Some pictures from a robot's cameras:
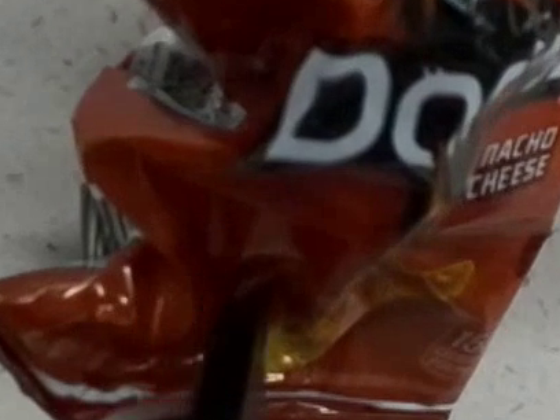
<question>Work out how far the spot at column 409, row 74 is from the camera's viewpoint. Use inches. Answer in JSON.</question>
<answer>{"value_in": 5.3}</answer>
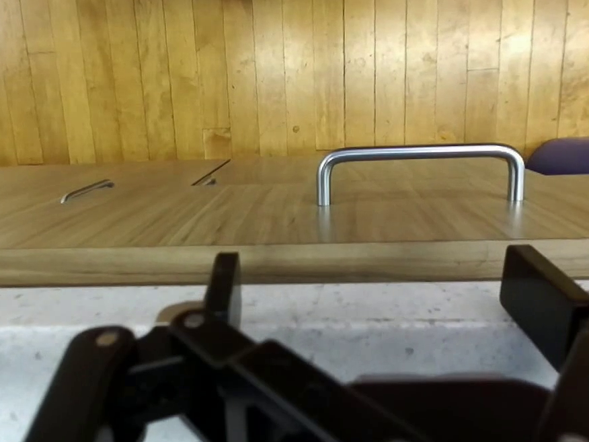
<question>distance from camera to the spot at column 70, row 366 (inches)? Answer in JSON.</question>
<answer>{"value_in": 3.9}</answer>
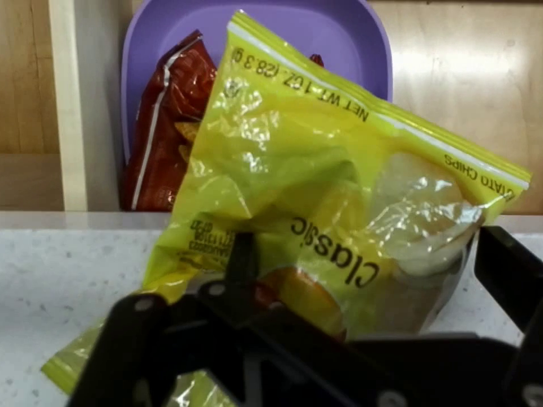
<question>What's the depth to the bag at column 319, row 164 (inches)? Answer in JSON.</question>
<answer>{"value_in": 5.6}</answer>
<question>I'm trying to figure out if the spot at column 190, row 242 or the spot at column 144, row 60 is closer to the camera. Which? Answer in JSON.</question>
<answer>{"value": "spot at column 190, row 242"}</answer>
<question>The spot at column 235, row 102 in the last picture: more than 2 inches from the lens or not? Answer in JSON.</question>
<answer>{"value": true}</answer>
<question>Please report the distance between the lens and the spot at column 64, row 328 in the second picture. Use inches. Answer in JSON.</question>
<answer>{"value_in": 6.3}</answer>
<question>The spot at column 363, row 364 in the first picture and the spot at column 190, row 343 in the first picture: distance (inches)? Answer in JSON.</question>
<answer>{"value_in": 1.4}</answer>
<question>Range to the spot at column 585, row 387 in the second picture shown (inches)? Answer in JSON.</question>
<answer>{"value_in": 3.4}</answer>
